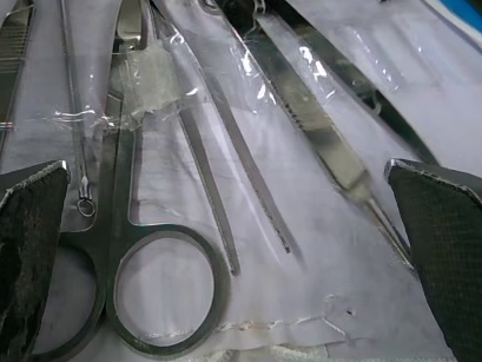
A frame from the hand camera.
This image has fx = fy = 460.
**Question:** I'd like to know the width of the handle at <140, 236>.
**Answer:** ~2.3 cm.

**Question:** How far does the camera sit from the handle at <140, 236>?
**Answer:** ~9.5 cm.

